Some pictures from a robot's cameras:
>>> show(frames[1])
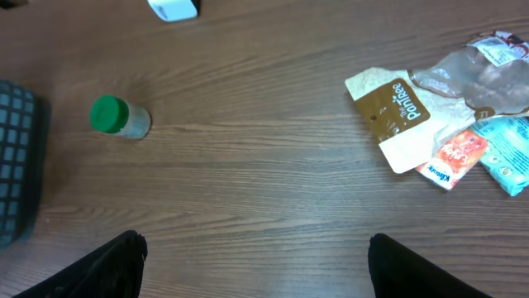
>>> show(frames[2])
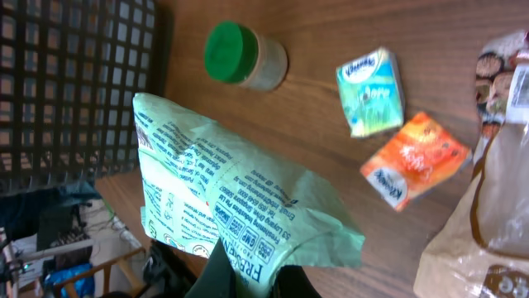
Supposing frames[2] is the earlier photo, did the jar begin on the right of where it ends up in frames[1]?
yes

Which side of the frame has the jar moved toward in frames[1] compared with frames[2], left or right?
left

